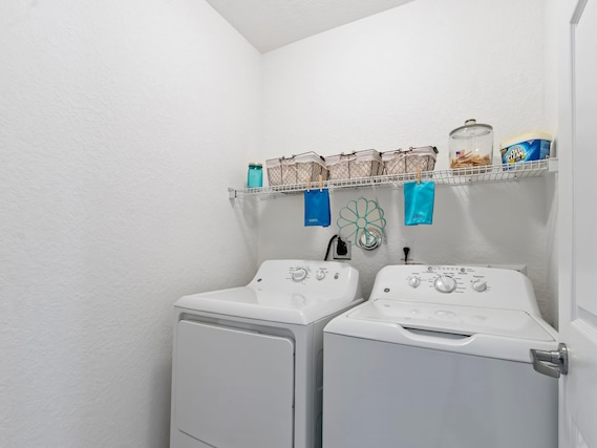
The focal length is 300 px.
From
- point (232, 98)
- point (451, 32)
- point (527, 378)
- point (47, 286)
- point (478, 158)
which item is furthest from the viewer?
point (232, 98)

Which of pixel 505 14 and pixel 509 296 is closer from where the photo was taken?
pixel 509 296

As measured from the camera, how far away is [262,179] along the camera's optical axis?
1998 mm

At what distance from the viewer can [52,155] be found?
3.58 feet

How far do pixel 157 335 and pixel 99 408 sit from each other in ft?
1.06

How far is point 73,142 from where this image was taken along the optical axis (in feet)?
3.76

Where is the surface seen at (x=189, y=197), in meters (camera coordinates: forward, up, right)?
(1.61, 0.14, -0.57)

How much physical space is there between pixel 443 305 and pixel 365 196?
76 centimetres

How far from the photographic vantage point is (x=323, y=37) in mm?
1984

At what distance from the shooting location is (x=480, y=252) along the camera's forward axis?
1448 millimetres

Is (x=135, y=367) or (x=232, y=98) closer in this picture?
(x=135, y=367)

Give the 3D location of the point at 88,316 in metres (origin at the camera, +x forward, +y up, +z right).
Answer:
(1.18, -0.35, -0.79)

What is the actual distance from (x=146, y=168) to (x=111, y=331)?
0.70m

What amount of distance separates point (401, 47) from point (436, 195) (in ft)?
2.91

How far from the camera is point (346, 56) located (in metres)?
1.89

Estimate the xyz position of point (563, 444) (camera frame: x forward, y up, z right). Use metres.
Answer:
(0.63, -0.47, 0.57)

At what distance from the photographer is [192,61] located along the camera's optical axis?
165 cm

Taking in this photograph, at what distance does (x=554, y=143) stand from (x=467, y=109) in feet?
1.59

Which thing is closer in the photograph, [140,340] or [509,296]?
[509,296]

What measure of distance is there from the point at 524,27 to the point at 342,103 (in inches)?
37.4

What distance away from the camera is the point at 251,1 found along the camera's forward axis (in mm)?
1743

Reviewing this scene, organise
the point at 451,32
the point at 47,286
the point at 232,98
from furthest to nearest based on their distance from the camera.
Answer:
the point at 232,98, the point at 451,32, the point at 47,286

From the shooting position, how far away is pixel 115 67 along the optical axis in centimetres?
129
